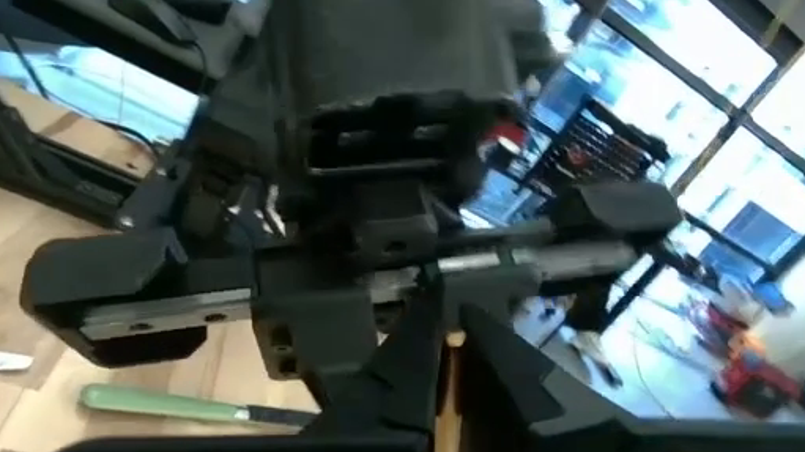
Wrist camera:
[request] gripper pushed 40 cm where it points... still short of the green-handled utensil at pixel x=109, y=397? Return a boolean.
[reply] false
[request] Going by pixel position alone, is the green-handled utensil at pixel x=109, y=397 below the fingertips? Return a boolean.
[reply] True.
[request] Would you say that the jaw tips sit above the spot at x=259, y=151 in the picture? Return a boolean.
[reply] False.
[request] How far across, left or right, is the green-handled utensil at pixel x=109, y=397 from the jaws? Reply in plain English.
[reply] The off-center distance of the green-handled utensil at pixel x=109, y=397 from the gripper centerline is 19.2 cm left.
